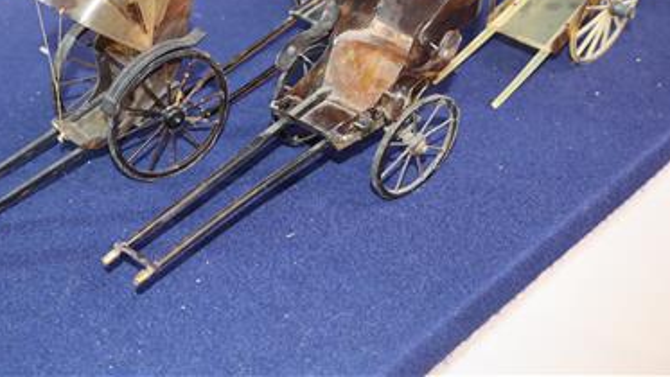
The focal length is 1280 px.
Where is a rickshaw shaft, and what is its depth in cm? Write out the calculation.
Pixel: (232, 210)
Endpoints: (133, 282), (327, 142)
Apparent size = √((327 - 133)² + (282 - 142)²) = 239 px
Physical size ≈ 10.6 cm
Distance from the camera = focal length × physical size / apparent size = 1280 × 10.6 / 239 = 56.8 cm
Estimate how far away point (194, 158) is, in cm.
62.3
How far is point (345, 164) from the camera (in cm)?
63.5
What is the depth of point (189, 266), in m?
0.573
